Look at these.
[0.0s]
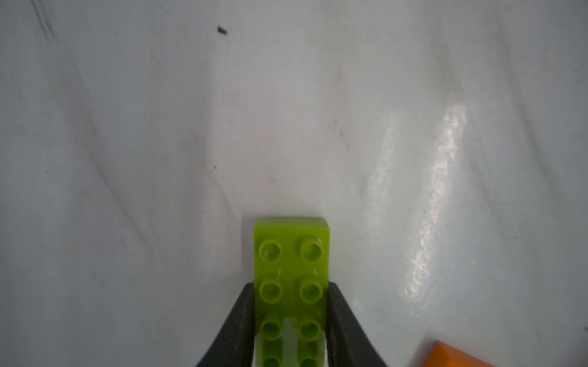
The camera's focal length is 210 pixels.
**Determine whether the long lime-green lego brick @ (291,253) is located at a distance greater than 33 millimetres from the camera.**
Yes.

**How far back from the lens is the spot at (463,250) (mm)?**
Around 89 millimetres.

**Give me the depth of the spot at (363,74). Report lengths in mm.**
Around 83 millimetres.

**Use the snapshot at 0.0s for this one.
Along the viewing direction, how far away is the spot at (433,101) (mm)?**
Around 82 millimetres.

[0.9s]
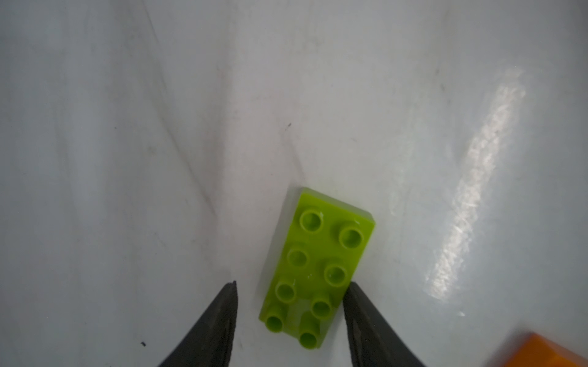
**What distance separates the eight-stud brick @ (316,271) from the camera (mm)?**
Around 85 millimetres.

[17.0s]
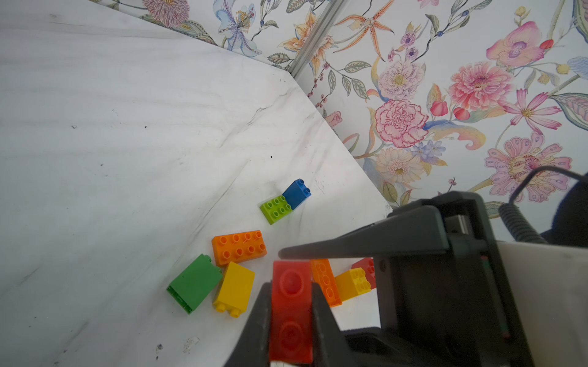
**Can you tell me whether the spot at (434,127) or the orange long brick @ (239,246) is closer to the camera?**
The orange long brick @ (239,246).

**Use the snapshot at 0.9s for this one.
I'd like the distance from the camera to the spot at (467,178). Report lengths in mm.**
Around 78 millimetres.

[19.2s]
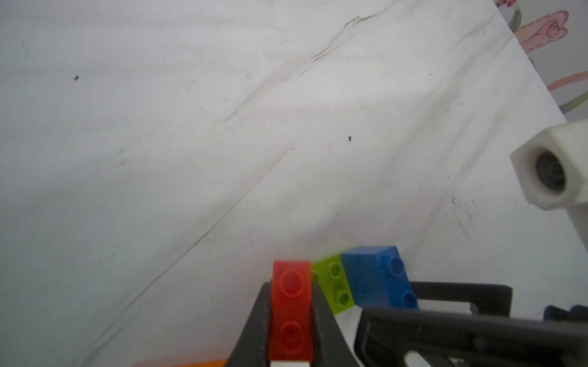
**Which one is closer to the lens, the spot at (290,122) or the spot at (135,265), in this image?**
The spot at (135,265).

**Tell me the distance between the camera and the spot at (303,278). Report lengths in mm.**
Around 79 millimetres.

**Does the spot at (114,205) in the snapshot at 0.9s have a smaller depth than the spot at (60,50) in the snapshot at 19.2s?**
Yes.

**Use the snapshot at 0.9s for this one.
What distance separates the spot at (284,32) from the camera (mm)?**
Around 81 millimetres.

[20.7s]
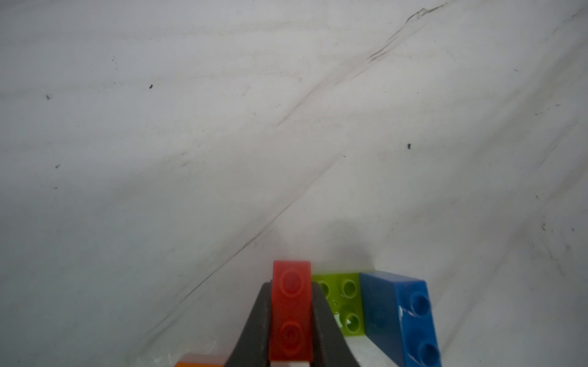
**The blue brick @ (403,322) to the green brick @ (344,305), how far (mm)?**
Around 37 millimetres.

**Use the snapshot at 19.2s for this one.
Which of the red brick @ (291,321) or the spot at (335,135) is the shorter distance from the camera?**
The red brick @ (291,321).

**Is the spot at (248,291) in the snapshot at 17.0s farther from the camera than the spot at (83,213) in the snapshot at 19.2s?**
Yes.

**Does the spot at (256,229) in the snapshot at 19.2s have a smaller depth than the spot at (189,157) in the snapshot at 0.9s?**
No.

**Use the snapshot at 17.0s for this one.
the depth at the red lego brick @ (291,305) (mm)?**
Around 76 millimetres.

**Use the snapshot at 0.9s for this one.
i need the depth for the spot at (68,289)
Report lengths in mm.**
Around 131 millimetres.

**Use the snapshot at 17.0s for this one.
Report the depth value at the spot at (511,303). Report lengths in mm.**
Around 86 millimetres.

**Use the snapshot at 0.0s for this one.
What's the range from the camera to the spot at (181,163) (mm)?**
Around 96 millimetres.

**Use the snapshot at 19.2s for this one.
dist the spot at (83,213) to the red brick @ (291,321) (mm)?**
Around 131 millimetres.

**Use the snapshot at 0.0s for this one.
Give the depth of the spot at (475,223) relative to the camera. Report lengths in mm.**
Around 87 millimetres.

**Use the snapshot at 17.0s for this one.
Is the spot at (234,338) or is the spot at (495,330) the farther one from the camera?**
The spot at (234,338).

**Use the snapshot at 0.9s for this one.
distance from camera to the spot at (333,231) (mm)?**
Around 81 millimetres.

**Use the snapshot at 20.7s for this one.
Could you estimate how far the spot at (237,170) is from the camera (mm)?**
Around 143 millimetres.

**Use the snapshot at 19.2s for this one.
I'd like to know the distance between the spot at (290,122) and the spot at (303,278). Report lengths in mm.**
Around 121 millimetres.

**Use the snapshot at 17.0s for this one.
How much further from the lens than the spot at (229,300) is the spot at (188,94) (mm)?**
Around 162 millimetres.

